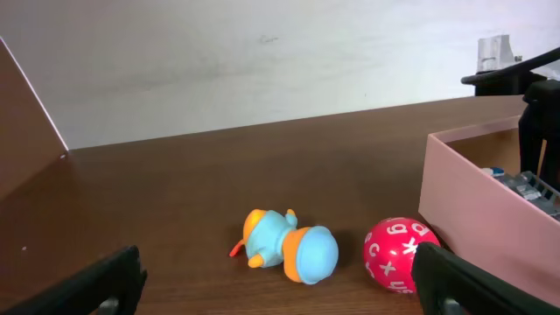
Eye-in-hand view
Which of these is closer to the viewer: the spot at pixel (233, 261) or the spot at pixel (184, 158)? For the spot at pixel (233, 261) versus the spot at pixel (184, 158), closer to the camera is the spot at pixel (233, 261).
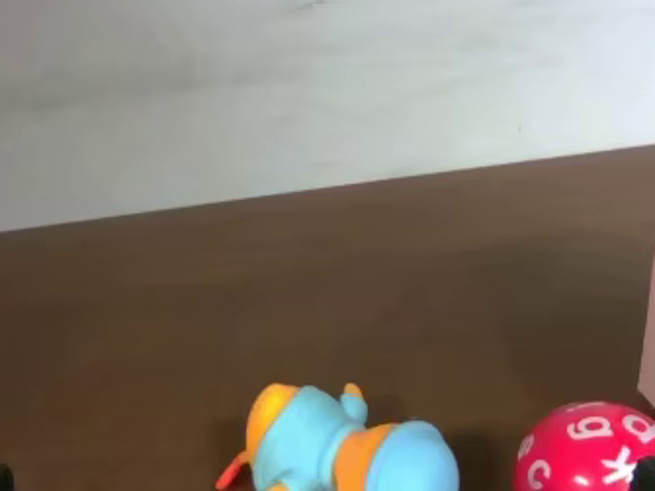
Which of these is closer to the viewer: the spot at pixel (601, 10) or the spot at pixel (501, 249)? For the spot at pixel (601, 10) versus the spot at pixel (501, 249), closer to the camera is the spot at pixel (501, 249).
